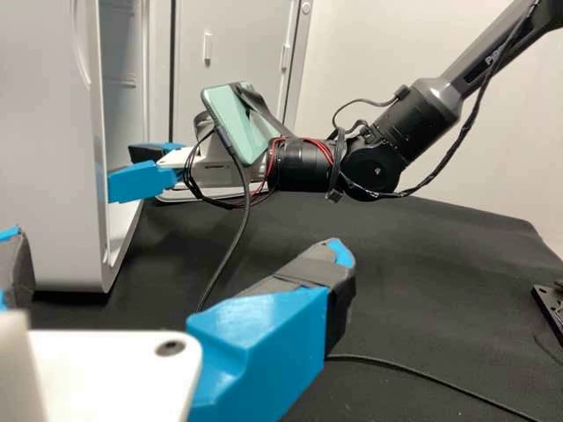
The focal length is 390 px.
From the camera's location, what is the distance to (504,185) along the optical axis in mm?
808

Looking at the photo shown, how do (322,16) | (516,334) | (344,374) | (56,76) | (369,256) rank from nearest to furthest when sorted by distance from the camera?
(56,76) → (344,374) → (516,334) → (369,256) → (322,16)

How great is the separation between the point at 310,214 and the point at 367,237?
10.9cm

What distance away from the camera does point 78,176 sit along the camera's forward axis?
1.077 feet

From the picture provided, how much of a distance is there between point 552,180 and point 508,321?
17.35 inches

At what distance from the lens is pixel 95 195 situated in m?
0.34

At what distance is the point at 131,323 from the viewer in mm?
387

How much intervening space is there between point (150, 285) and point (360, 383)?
0.806 feet

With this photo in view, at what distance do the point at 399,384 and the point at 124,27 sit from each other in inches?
20.31

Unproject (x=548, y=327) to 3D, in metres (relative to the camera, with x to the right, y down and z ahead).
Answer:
(0.339, 0.145, 0.498)

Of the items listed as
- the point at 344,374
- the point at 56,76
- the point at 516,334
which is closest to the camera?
the point at 56,76

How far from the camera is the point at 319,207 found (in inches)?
28.65

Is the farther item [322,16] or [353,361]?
[322,16]

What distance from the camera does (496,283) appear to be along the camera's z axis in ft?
1.88

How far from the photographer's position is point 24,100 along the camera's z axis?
29.8cm

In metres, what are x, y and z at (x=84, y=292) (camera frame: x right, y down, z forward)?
(-0.204, 0.084, 0.417)

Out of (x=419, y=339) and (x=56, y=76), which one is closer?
(x=56, y=76)

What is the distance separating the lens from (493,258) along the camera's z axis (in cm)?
64.6

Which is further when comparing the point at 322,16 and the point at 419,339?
the point at 322,16

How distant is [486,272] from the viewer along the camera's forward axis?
601 millimetres

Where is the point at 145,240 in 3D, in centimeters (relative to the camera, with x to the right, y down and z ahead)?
(-17.9, 3.8, 52.8)

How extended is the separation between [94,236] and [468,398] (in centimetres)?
37.4

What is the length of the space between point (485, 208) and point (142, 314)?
0.73m
